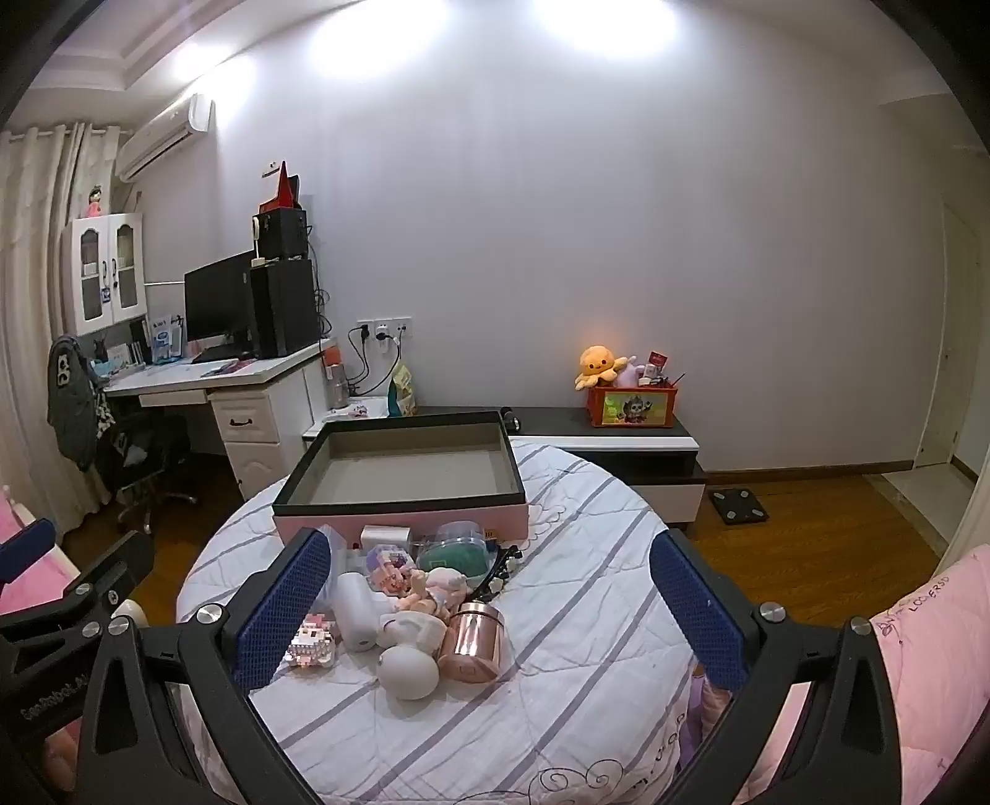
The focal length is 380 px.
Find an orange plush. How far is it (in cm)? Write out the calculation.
Location: (599, 365)
Opposite edges: (580, 363), (614, 380)
Size in the image = sqrt((614 - 580)^2 + (380 - 363)^2) = 38 px
Actual size ≈ 14.2 cm
Depth = focal length * actual size / size in the image = 380 * 14.2 / 38 = 142.0 cm
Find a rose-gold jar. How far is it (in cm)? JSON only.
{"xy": [469, 655], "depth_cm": 23.5}
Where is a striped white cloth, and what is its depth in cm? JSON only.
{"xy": [586, 711], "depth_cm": 20.8}
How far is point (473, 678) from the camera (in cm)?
23.8
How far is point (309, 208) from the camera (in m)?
1.359
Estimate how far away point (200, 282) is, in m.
1.356
